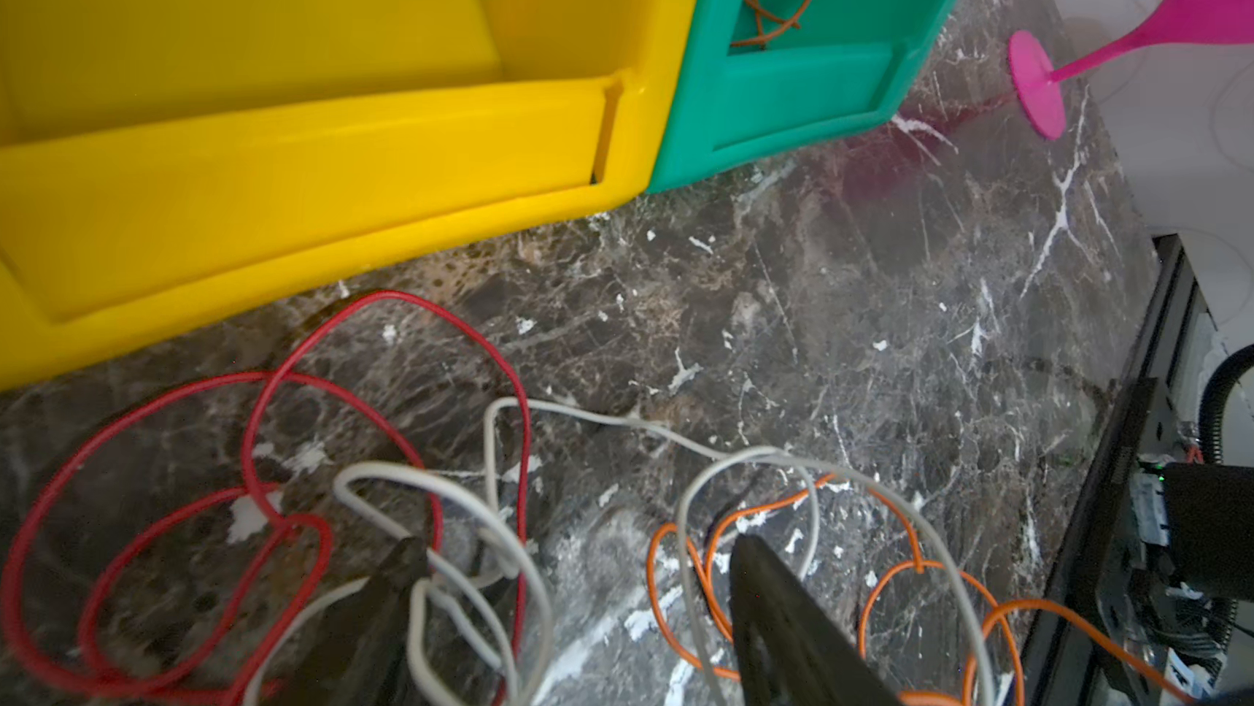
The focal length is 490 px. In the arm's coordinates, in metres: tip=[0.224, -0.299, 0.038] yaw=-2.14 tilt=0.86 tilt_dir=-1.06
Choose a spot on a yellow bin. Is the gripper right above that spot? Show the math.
Yellow bin: at (263, 183)
Where the gripper would land: (523, 536)
Error right in the image ≈ -0.059 m
Error up in the image ≈ 0.056 m
Image right, in the arm's axes = (cos(yaw), sin(yaw)) = (cos(-2.14), sin(-2.14)) = (-0.539, -0.842)
Image up, in the arm's axes = (-sin(yaw), cos(yaw)) = (0.842, -0.539)
Move = error right * image right + error up * image up = -0.059 * (-0.539, -0.842) + 0.056 * (0.842, -0.539) = (0.079, 0.019) m
Goal = tip + move = (0.224, -0.299) + (0.079, 0.019) = (0.303, -0.280) m
Distance to move = sqrt(0.079^2 + 0.019^2) = 0.081 m
Lined up (within 0.02 m)? 0.081 >= 0.02, so no
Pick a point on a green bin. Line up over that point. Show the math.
Green bin: at (795, 98)
Where the gripper would land: (523, 536)
Error right in the image ≈ 0.061 m
Error up in the image ≈ 0.108 m
Image right, in the arm's axes = (cos(yaw), sin(yaw)) = (cos(-2.14), sin(-2.14)) = (-0.539, -0.842)
Image up, in the arm's axes = (-sin(yaw), cos(yaw)) = (0.842, -0.539)
Move = error right * image right + error up * image up = 0.061 * (-0.539, -0.842) + 0.108 * (0.842, -0.539) = (0.058, -0.110) m
Goal = tip + move = (0.224, -0.299) + (0.058, -0.110) = (0.282, -0.409) m
Distance to move = sqrt(0.058^2 + (-0.110)^2) = 0.124 m
Lined up before moving (within 0.02 m)? 0.124 >= 0.02, so no
